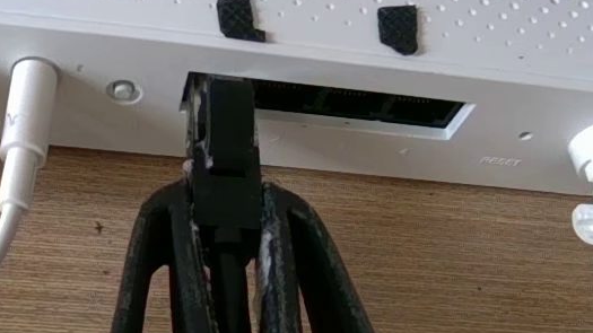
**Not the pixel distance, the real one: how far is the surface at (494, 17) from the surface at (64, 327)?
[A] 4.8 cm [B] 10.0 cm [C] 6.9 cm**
[B]

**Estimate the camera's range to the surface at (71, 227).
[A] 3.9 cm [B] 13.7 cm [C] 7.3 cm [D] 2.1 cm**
[B]

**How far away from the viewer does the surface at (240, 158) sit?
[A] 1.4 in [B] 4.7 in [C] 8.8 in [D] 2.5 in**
[B]

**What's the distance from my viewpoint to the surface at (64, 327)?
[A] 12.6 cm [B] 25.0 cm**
[A]

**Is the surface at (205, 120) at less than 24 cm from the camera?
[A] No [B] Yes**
[B]

